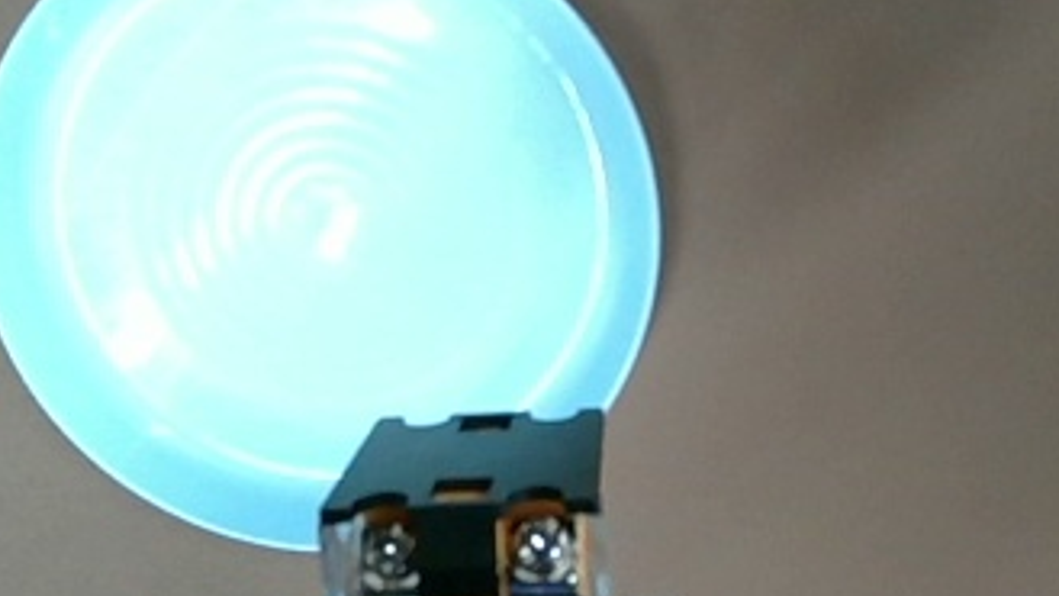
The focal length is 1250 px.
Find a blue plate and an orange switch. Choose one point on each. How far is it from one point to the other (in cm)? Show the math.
Blue plate: at (320, 223), depth: about 34.7 cm
Orange switch: at (468, 587), depth: about 12.8 cm
Offset in the image plane: about 7.2 cm
Depth offset = 34.7 - 12.8 = 21.9 cm
Total distance = sqrt(offset in the image plane^2 + depth offset^2) = sqrt(7.2^2 + 21.9^2) = 23.1 cm
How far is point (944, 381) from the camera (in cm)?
36.1
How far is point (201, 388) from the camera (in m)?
0.358
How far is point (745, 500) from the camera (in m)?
0.371
